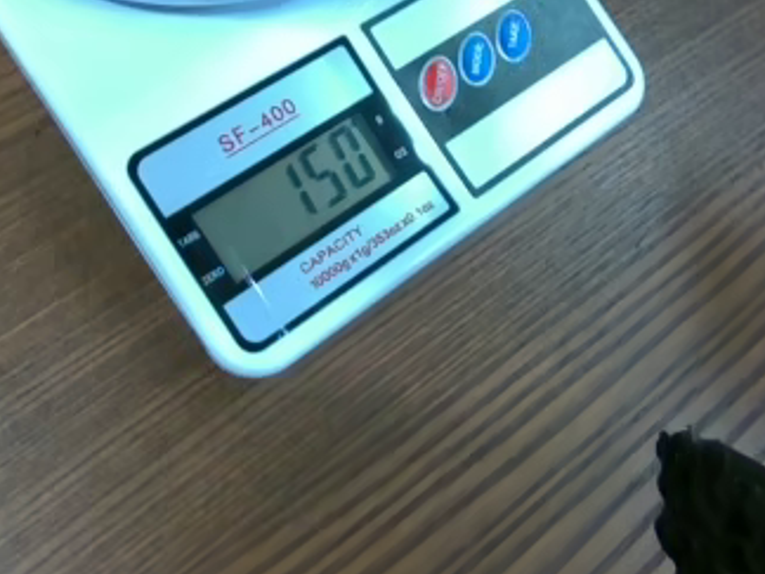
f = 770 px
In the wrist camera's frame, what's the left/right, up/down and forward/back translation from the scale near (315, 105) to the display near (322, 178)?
Right by 0.1 inches, down by 0.7 inches, back by 0.1 inches
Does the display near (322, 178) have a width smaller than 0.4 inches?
Nope
